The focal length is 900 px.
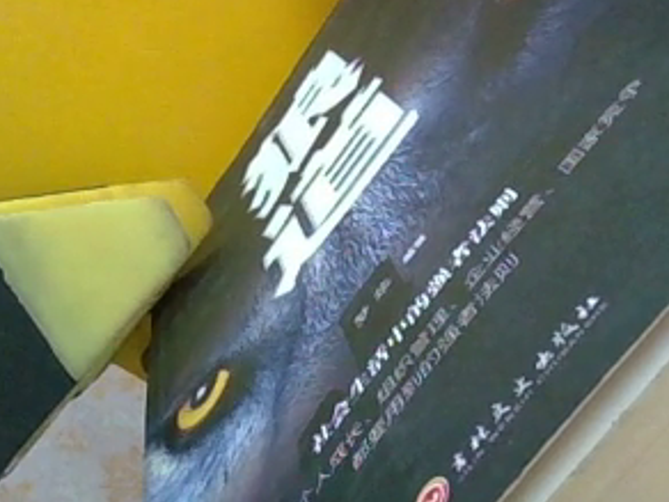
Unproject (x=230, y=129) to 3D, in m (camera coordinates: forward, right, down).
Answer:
(0.302, -0.033, -0.040)

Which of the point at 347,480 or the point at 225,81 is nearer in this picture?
the point at 347,480

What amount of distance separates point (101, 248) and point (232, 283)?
0.03 meters

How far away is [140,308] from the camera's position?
0.629ft

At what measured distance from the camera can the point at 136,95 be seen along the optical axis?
29.2 centimetres

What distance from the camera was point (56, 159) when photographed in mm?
287

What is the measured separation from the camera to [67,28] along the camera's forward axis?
283 mm

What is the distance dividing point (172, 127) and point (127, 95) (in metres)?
0.02

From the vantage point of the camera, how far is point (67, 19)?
0.927 feet

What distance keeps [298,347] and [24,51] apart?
16.9 cm

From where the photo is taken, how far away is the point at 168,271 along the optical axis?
0.646ft

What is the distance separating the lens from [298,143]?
0.23 metres

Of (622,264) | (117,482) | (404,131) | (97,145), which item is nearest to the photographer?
(622,264)

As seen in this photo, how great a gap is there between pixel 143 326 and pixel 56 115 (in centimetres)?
7.4

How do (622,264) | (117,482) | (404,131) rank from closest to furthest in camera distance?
(622,264), (404,131), (117,482)

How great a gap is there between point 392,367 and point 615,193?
0.04 m

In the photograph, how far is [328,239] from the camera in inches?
6.72

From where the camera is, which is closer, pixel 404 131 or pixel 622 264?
pixel 622 264

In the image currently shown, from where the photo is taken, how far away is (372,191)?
0.17 metres

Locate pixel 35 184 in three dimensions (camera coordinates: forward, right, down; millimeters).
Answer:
(286, -90, -20)

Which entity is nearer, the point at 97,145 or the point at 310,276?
the point at 310,276

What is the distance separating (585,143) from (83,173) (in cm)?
20.9

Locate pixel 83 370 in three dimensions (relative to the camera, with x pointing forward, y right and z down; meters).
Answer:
(0.182, -0.049, 0.023)
